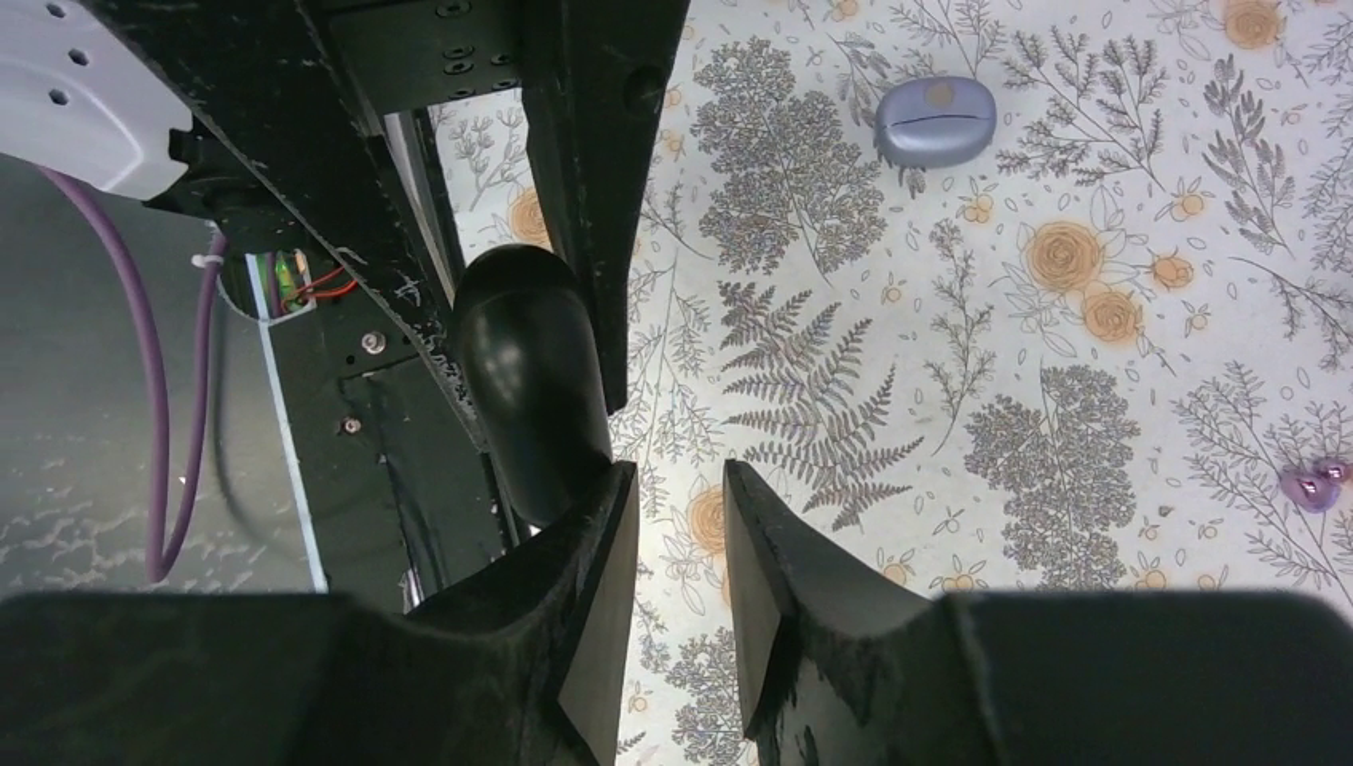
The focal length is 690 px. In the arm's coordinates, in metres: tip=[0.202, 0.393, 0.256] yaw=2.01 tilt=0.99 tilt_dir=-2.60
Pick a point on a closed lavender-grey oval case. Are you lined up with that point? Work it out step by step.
Closed lavender-grey oval case: pixel (935, 120)
Where the gripper would land if it went straight down: (752, 467)
Offset right in the image ≈ 0.104 m
Offset up in the image ≈ 0.186 m
Image right, in the arm's axes = (cos(yaw), sin(yaw)) = (cos(2.01), sin(2.01)) = (-0.425, 0.905)
Image up, in the arm's axes = (-sin(yaw), cos(yaw)) = (-0.905, -0.425)
Move = offset right · image right + offset up · image up = 0.104 · (-0.425, 0.905) + 0.186 · (-0.905, -0.425) = (-0.213, 0.015) m
Target = tip + move = (0.202, 0.393) + (-0.213, 0.015) = (-0.011, 0.408) m
Length of the move = √((-0.213)² + 0.015²) = 0.214 m
Lined up (within 0.02 m)? 0.214 ≥ 0.02, so no
